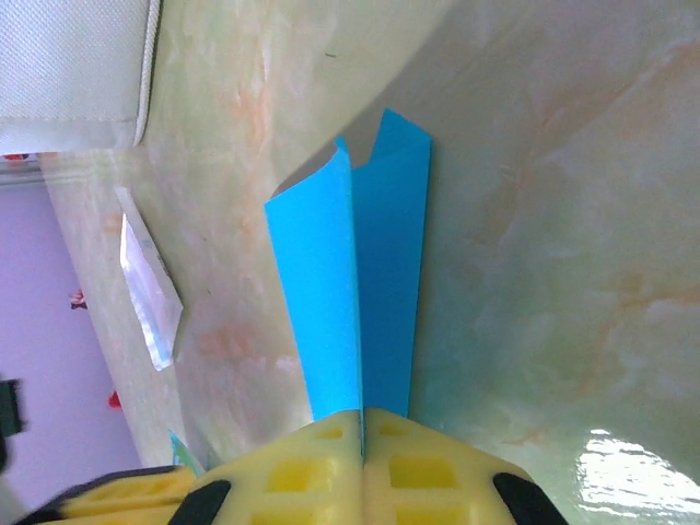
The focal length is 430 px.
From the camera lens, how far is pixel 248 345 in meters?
0.21

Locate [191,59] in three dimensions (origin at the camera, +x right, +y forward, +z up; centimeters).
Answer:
(-6.9, 18.1, 8.7)

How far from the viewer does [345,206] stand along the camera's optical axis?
117 mm

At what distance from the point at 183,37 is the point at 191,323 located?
0.528ft

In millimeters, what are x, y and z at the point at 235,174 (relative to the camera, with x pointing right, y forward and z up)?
(-49, 176, 37)

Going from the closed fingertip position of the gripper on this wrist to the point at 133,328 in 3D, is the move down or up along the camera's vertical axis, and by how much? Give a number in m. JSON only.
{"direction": "down", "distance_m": 0.026}

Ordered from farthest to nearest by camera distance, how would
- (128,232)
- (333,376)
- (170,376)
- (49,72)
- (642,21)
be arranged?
(170,376)
(128,232)
(49,72)
(333,376)
(642,21)

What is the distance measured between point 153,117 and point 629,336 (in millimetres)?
240

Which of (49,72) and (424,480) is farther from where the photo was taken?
(49,72)

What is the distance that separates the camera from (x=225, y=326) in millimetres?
224

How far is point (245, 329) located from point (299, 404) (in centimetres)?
4.7

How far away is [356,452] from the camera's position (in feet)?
0.24

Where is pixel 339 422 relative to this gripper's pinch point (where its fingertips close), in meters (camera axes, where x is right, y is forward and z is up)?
(-0.004, -0.009, 0.005)

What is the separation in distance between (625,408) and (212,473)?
0.249 feet

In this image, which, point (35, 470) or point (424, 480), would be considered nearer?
point (424, 480)

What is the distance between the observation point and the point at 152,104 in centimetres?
22.8

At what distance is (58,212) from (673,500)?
2.380 ft

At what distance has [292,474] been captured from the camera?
72 millimetres

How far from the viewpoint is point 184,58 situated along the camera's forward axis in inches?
7.33

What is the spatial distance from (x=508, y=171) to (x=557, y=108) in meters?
0.01

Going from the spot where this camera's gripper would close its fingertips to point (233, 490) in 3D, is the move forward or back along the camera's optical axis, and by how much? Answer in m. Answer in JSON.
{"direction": "back", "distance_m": 0.031}

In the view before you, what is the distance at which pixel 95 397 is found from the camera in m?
0.65

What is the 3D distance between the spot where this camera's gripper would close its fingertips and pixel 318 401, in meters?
0.07

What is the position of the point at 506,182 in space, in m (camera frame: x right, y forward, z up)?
(0.032, 0.088, 0.017)

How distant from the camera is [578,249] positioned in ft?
0.26

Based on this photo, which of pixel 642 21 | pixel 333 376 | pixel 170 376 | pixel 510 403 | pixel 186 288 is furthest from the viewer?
pixel 170 376

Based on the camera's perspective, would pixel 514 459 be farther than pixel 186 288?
No
